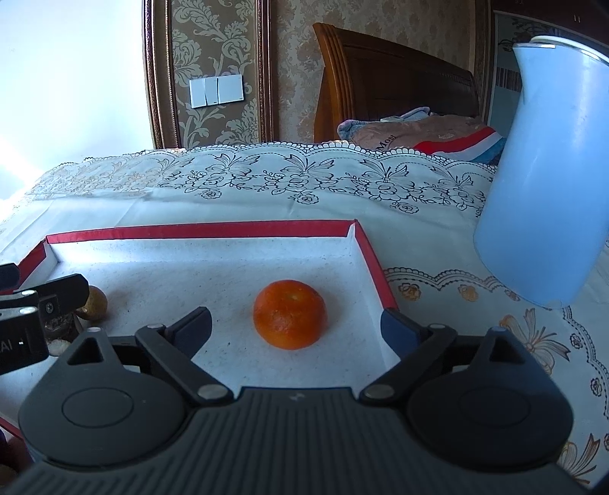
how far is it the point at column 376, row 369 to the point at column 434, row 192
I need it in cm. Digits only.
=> 29.3
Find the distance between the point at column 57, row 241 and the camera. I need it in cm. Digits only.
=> 21.4
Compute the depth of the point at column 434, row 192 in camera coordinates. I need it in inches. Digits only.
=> 14.2
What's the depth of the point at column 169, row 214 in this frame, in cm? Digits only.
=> 30.8
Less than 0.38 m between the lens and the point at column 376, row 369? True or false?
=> True
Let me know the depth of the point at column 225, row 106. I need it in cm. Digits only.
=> 80.9
